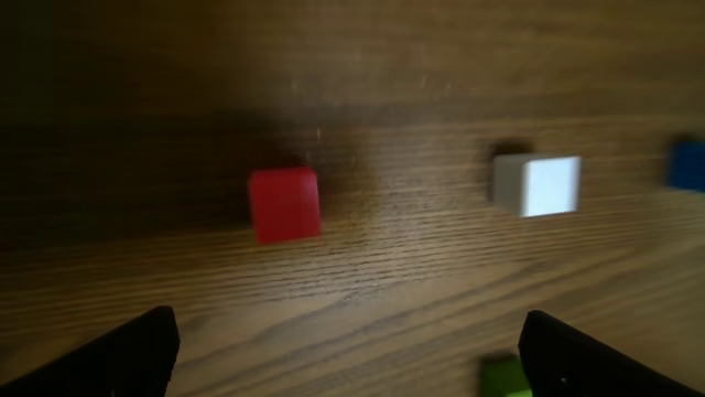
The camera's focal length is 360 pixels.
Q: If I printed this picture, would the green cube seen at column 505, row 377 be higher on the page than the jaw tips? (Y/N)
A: N
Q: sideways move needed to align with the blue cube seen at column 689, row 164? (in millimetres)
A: 185 to the right
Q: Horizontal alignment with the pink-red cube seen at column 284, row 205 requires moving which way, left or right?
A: left
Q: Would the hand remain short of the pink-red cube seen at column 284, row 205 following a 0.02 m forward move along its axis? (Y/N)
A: Y
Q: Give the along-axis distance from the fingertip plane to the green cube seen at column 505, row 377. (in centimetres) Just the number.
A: 6.8
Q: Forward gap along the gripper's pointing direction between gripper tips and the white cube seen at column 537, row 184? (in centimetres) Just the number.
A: 8.3
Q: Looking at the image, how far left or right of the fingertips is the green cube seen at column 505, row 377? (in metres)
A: 0.086 to the right
